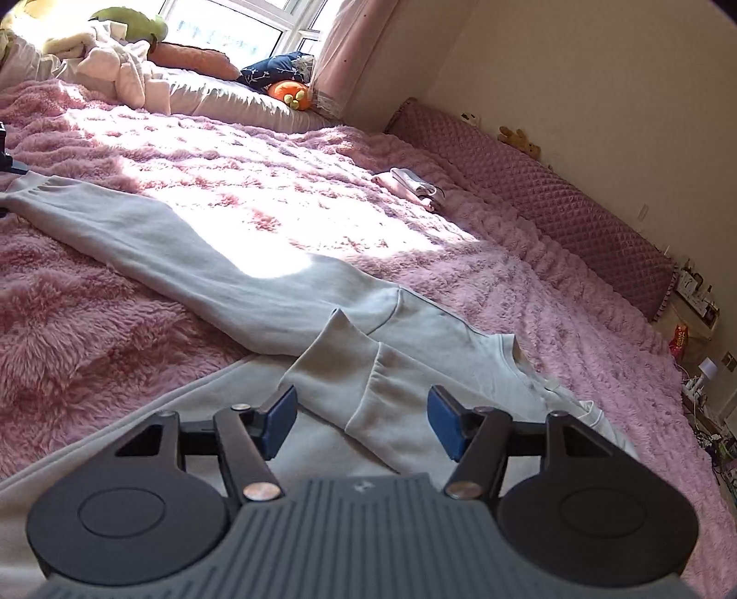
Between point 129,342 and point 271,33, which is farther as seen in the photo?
point 271,33

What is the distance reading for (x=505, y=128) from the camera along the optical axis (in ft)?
6.023

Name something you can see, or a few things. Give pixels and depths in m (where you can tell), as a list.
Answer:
- quilted pink headboard cushion (544, 203): 1.693 m
- cluttered nightstand (691, 314)
- pale grey sweatshirt (429, 332): 0.386 m
- fluffy pink blanket (286, 184)
- small folded pink-and-white garment (412, 182): 1.268 m

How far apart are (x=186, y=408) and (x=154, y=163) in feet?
1.438

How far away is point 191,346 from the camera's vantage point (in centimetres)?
21.5

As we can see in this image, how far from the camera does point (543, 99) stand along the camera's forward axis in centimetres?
172.4

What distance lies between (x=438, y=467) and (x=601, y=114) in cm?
240.9

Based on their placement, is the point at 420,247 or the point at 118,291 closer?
the point at 118,291

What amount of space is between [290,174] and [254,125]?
2.158 ft

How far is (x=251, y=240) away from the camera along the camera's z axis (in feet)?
1.218

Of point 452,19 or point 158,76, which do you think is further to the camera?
point 452,19

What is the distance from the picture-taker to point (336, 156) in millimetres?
1291

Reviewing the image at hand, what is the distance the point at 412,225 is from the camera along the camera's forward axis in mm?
874

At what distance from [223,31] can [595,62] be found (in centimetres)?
232.8

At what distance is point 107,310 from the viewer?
19.6 cm

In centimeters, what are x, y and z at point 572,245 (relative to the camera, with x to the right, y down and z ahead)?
(115.7, -34.9, 163.6)

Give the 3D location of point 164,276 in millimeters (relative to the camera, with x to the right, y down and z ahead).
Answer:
(-161, -27, 247)

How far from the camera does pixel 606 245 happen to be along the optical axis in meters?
1.559
